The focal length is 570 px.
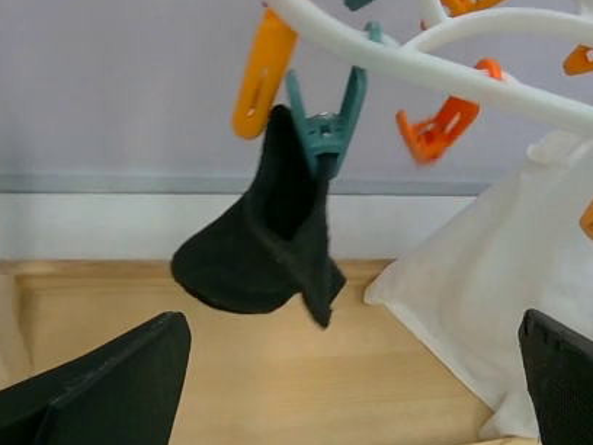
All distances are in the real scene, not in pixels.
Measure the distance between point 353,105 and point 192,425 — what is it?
42.7cm

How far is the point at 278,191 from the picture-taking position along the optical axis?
0.829ft

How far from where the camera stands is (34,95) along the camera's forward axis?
58.1 cm

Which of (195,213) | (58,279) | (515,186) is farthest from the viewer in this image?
(195,213)

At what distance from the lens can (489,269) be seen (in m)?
0.54

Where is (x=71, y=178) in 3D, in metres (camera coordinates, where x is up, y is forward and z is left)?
(0.050, 0.677, 0.256)

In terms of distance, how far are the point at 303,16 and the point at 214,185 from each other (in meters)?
0.54

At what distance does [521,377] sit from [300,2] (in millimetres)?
537

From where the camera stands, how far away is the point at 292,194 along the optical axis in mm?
254

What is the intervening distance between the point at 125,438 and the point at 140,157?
604 millimetres

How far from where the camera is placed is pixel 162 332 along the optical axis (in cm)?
13.3

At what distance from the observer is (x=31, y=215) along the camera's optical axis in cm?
63.5

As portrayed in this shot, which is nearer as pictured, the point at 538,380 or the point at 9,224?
the point at 538,380

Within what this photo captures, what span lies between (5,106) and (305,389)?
16.31 inches

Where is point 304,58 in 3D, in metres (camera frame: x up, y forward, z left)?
(0.170, 0.603, -0.009)

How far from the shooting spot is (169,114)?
636 mm

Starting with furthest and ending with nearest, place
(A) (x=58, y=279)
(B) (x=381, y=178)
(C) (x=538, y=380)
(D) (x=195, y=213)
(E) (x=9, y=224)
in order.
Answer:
(B) (x=381, y=178)
(D) (x=195, y=213)
(E) (x=9, y=224)
(A) (x=58, y=279)
(C) (x=538, y=380)

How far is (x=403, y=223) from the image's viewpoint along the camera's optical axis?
2.528 ft

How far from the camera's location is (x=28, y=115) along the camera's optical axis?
0.60 m

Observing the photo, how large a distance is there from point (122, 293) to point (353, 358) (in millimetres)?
260

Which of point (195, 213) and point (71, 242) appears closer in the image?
point (71, 242)

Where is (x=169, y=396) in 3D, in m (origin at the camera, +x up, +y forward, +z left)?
(-0.042, 0.137, 0.030)
